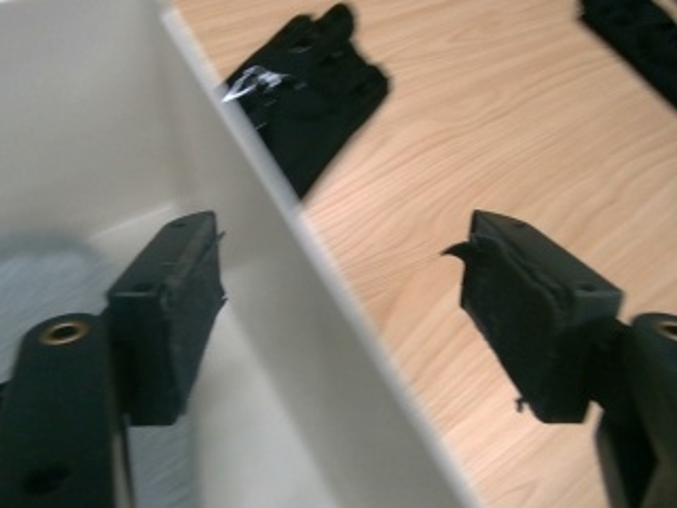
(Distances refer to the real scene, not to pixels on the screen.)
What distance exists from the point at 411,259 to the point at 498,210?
0.272ft

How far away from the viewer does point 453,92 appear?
14.86 inches

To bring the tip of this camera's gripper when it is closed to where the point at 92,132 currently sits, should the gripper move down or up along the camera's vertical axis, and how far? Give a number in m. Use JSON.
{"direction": "up", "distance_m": 0.054}

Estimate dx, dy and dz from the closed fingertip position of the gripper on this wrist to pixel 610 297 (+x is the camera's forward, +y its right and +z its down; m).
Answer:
(-0.039, 0.039, 0.005)

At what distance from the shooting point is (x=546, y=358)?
0.079m

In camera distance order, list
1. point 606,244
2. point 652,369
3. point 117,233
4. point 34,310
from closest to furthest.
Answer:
1. point 652,369
2. point 34,310
3. point 117,233
4. point 606,244

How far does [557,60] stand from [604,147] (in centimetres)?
9.7

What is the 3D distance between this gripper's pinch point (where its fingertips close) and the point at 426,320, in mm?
186

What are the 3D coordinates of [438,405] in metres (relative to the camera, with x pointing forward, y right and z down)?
(0.268, 0.057, 0.087)

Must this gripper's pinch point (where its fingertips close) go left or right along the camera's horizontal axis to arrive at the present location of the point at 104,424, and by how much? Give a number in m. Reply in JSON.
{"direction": "left", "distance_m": 0.032}

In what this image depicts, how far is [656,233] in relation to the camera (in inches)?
14.47

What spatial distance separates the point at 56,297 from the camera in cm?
22.0

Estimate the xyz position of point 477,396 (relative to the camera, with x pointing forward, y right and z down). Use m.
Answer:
(0.275, 0.081, 0.084)

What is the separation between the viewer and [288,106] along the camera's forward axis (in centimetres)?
31.1

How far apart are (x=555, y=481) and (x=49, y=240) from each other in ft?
1.009

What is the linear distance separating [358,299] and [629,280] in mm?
205

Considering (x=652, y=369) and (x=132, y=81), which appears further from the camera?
(x=132, y=81)

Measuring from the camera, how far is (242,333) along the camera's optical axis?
0.814ft

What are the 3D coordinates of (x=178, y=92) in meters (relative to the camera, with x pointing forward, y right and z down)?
(0.172, -0.061, -0.062)

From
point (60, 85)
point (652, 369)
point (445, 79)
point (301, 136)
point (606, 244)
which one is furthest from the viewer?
point (445, 79)

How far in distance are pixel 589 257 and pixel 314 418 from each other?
24.4 centimetres

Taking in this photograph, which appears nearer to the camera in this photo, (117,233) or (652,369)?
(652,369)

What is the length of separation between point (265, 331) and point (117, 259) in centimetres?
9.8

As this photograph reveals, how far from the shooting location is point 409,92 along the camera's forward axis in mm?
365

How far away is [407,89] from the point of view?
365 mm

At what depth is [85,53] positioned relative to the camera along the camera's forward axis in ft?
0.521

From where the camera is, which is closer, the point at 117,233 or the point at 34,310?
the point at 34,310
